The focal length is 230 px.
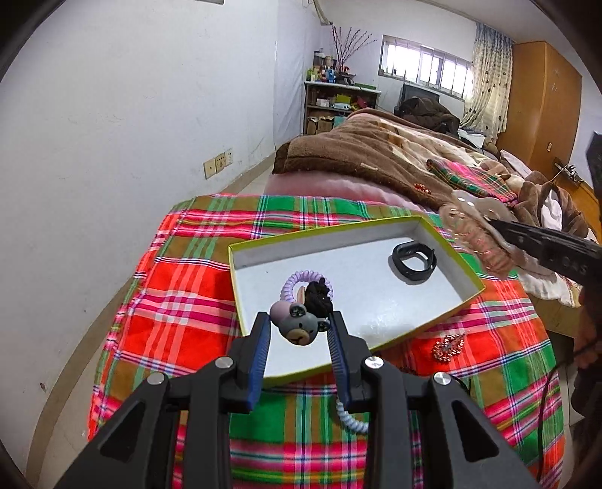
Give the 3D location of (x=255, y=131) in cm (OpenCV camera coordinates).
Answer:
(-27.7, -85.0, 135.7)

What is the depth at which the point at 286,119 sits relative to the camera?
1.717m

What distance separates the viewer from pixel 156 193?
79.0cm

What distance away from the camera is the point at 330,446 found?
0.135 m

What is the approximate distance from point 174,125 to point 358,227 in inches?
35.20

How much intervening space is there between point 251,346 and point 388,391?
5.6cm

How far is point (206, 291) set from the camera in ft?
0.771

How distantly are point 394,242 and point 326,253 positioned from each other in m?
0.109

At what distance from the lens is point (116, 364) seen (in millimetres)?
160

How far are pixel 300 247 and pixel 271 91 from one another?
1588mm

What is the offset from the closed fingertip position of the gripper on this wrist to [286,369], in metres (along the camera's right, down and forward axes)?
(-0.009, 0.060, 0.052)

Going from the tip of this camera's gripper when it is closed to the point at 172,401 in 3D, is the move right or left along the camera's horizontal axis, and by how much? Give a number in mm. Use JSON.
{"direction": "left", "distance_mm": 43}

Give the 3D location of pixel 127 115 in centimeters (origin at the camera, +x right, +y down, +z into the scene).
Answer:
(-57.6, -48.7, 51.0)

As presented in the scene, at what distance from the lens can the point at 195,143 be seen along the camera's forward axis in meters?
0.904

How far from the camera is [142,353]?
6.83 inches

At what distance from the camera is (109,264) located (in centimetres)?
64.4

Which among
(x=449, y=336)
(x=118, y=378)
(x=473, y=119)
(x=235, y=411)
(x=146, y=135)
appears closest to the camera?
(x=235, y=411)

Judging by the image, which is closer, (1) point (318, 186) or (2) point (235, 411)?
(2) point (235, 411)

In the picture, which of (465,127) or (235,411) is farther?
(465,127)

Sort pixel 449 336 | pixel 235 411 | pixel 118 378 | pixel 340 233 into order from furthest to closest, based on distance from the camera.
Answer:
pixel 340 233, pixel 449 336, pixel 118 378, pixel 235 411

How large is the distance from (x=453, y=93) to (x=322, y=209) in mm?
2689

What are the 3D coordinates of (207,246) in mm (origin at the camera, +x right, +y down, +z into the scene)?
(-116, -16, 285)

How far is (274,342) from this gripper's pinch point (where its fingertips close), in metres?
0.084

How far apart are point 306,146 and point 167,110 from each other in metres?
0.639

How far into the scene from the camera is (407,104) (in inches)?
68.53

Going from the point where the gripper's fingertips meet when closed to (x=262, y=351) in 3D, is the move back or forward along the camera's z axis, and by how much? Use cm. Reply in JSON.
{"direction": "back", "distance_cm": 3.7}

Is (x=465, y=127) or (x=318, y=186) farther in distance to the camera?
(x=465, y=127)
